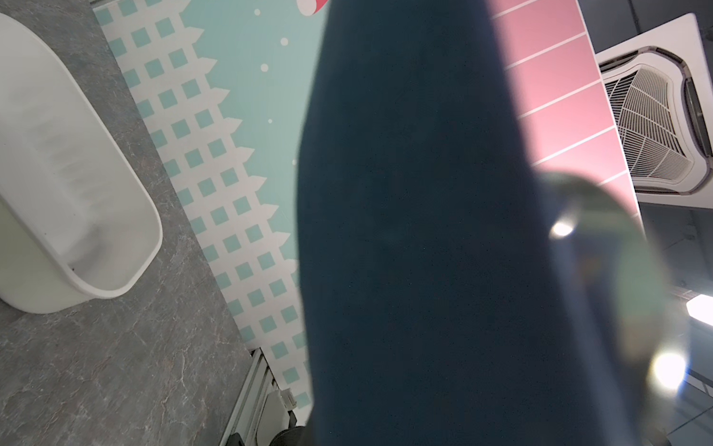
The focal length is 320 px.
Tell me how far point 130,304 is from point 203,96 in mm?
406

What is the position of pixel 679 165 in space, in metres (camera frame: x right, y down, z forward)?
(1.804, -0.304, 1.718)

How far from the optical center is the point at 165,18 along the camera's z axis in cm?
61.1

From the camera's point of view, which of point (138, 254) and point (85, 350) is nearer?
point (85, 350)

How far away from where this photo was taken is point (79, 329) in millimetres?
326

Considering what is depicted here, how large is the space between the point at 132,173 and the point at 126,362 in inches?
7.78

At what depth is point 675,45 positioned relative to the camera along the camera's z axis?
1.490 meters

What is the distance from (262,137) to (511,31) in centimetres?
58.1

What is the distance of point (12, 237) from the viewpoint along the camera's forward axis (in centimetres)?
24.0

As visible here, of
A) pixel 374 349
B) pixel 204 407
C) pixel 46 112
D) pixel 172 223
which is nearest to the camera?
pixel 374 349

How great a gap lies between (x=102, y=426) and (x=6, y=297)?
0.450 ft

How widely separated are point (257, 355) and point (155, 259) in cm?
30.7

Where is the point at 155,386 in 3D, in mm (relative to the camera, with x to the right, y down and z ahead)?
(-234, 176, 395)

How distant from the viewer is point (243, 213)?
0.674 meters

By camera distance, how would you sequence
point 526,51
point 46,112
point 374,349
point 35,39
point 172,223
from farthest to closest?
1. point 526,51
2. point 172,223
3. point 46,112
4. point 35,39
5. point 374,349

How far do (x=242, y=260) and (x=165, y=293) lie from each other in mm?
215

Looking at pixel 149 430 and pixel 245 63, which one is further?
pixel 245 63

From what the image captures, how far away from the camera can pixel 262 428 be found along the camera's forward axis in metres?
0.581

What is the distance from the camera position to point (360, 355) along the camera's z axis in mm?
66

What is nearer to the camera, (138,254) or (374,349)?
(374,349)

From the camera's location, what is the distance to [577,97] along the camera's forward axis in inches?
27.26

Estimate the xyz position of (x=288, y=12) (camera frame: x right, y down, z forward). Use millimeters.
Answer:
(-139, -404, 627)

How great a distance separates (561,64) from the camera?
2.230ft
